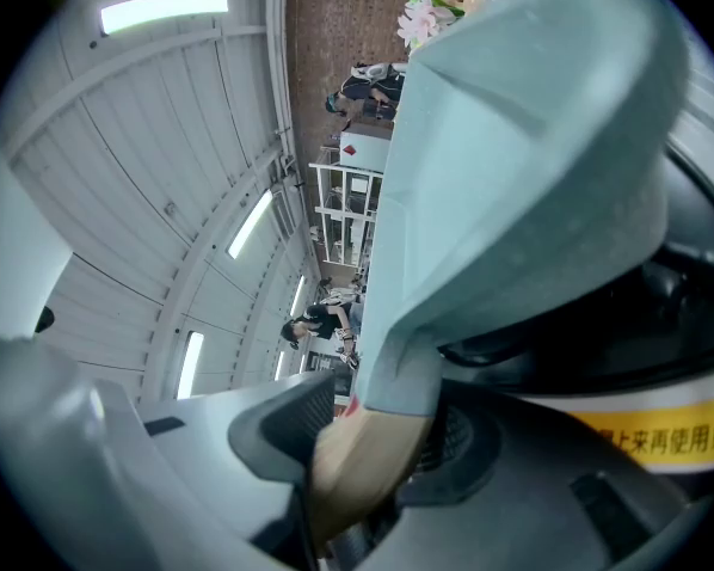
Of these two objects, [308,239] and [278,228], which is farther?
[308,239]

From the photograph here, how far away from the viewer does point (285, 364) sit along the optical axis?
450.7 cm

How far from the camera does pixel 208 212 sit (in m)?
1.892

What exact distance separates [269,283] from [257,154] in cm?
252.5

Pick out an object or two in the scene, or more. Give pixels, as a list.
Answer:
- handle [365, 456]

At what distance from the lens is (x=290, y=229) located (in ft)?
12.998

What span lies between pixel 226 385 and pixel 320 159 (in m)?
4.312

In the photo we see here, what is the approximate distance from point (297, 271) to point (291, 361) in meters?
2.469

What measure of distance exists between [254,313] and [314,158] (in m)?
3.317

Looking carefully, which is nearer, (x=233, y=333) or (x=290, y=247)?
(x=233, y=333)

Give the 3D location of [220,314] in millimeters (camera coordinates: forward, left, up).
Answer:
(2502, 2181, -462)

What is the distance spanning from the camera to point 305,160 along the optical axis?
308.2cm

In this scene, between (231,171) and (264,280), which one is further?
(264,280)

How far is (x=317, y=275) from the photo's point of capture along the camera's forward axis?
16.323ft

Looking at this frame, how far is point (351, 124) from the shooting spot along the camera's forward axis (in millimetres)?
2176

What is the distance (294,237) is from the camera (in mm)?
4388

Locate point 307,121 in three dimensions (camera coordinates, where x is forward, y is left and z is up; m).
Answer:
(2.359, 0.864, 2.734)

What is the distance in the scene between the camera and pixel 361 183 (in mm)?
2709
